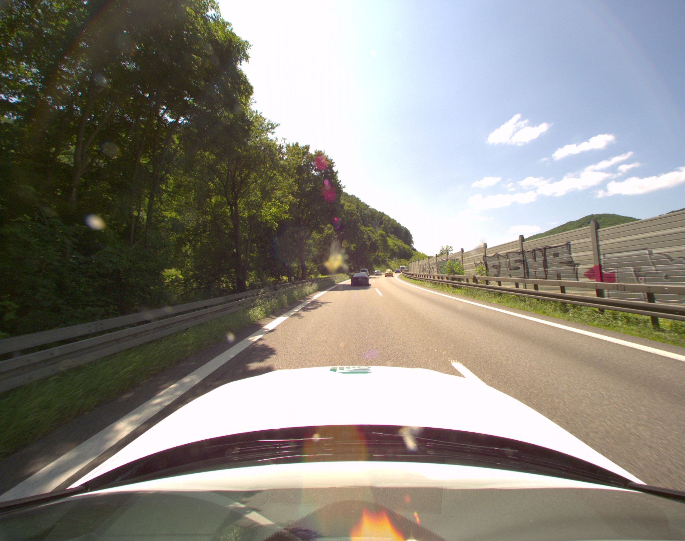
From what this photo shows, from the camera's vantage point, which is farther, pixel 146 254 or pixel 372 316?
pixel 146 254

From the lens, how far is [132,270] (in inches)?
340

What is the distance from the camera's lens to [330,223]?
110 feet

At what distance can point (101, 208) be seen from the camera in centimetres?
811

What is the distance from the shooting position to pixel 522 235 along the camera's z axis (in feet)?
44.4

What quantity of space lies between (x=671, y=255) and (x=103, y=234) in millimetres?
16124

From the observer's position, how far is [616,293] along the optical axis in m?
8.81

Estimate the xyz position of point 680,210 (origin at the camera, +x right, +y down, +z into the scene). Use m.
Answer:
(9.05, -1.57, 6.95)

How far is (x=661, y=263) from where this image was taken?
295 inches

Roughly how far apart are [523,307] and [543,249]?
3.88 metres

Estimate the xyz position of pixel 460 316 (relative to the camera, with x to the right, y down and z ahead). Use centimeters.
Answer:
(379, 156, 857)

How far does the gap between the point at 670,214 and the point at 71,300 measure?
16444 mm

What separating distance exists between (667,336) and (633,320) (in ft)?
3.77

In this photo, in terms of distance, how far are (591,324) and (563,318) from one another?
857mm

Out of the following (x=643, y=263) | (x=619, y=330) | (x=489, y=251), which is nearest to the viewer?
(x=619, y=330)

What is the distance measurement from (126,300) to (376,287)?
1833 centimetres

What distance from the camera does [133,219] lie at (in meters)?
9.67

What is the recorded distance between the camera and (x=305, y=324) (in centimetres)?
733

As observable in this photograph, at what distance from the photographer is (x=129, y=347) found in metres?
3.98

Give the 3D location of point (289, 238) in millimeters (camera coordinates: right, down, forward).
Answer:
(-7557, -3956, 33417)

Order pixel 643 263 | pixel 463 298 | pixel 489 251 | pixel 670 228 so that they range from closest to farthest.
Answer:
pixel 670 228, pixel 643 263, pixel 463 298, pixel 489 251

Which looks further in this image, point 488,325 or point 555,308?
point 555,308

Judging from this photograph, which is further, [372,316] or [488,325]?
[372,316]
